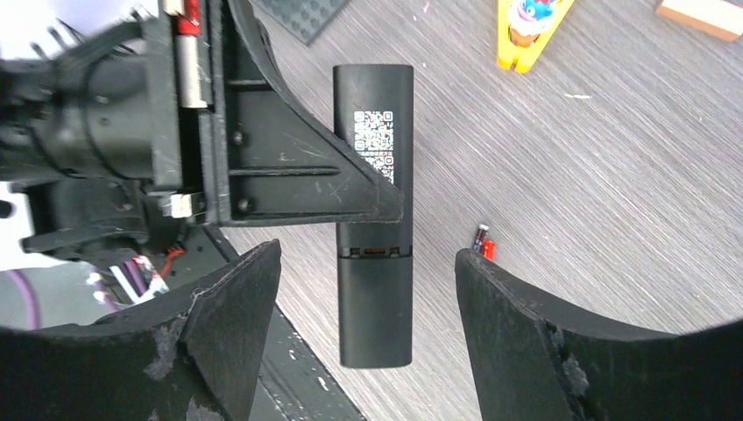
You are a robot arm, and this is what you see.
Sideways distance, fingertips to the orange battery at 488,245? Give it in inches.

Right 4.5 inches

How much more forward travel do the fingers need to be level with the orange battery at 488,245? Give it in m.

0.127 meters

